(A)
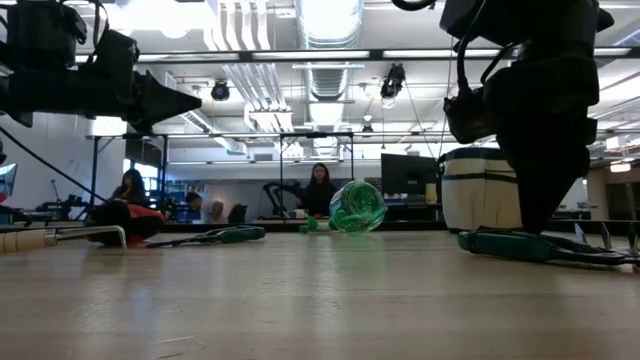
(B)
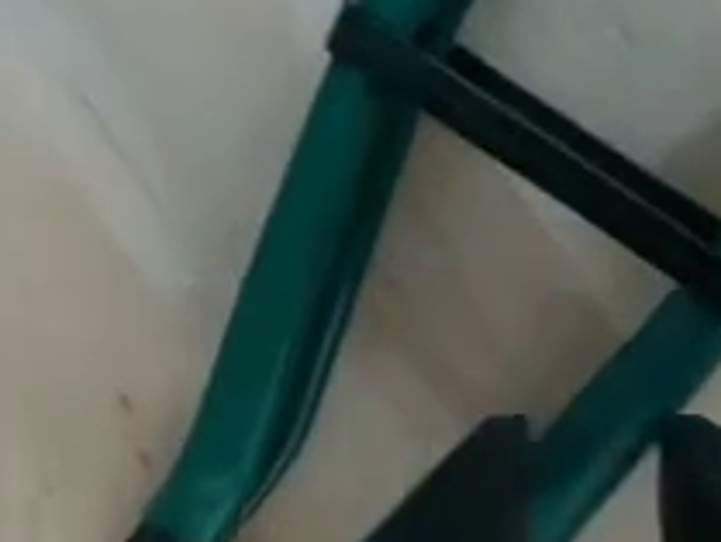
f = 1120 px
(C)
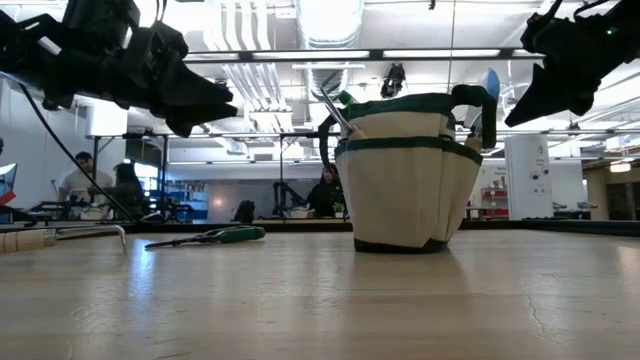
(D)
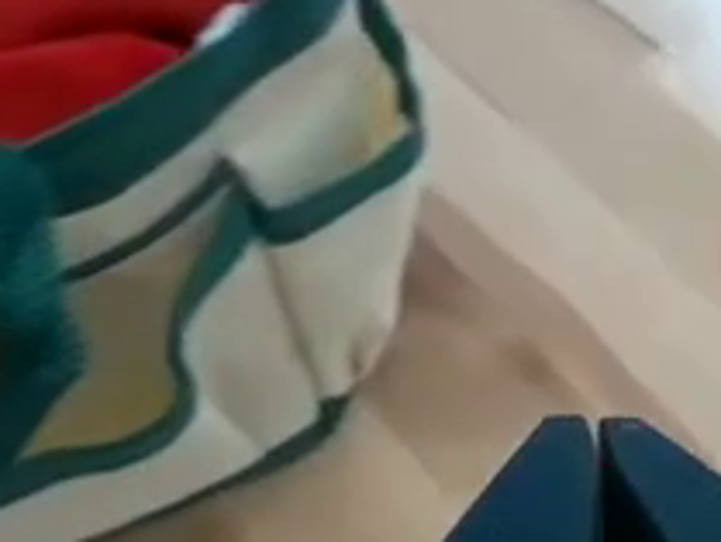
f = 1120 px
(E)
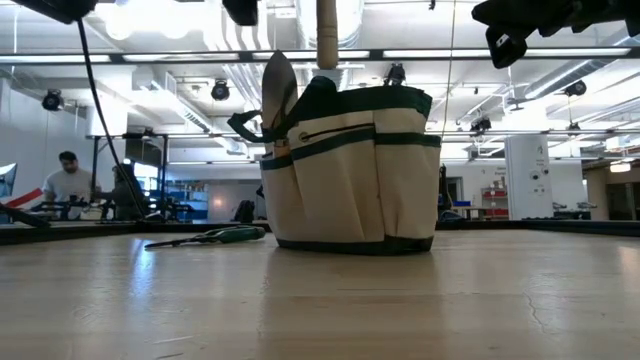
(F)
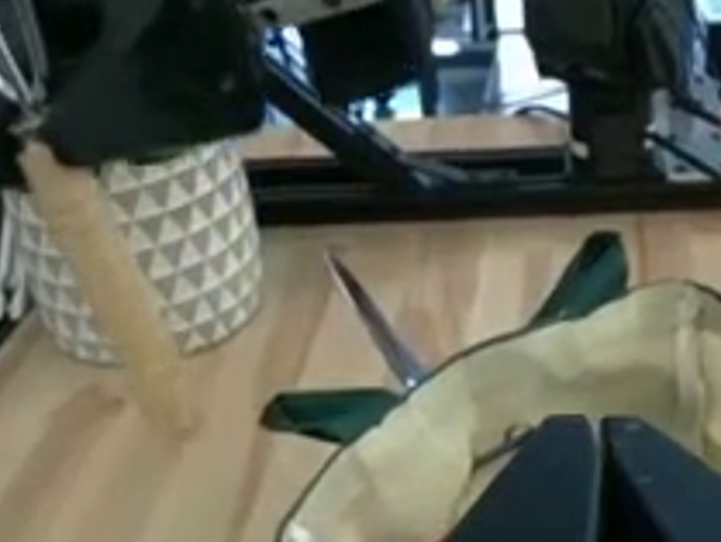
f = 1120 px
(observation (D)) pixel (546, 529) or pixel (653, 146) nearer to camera pixel (546, 529)
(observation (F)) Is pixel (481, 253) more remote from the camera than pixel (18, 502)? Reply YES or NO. YES
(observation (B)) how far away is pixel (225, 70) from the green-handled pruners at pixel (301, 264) 0.029 m
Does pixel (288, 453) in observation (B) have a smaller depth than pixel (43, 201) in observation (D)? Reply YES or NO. YES
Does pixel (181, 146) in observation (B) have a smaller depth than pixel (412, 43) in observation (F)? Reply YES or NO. YES
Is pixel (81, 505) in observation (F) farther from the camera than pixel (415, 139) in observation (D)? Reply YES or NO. YES
